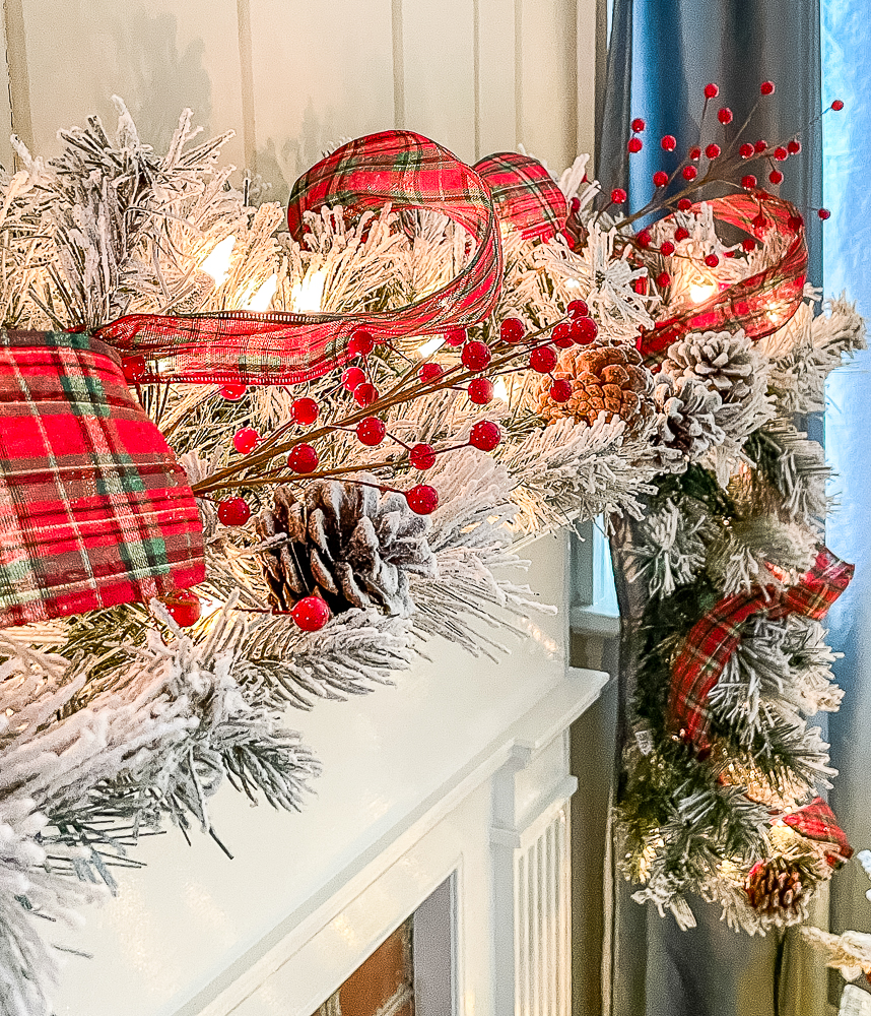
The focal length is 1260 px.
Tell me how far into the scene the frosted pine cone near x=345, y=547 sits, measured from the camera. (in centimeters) 49.2 cm
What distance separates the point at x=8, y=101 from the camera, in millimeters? 638 mm
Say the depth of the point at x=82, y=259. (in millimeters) 487 mm
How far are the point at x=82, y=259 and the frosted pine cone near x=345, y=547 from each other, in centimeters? 15.0 cm
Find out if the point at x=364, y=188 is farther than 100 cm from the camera no
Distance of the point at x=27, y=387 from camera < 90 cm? yes
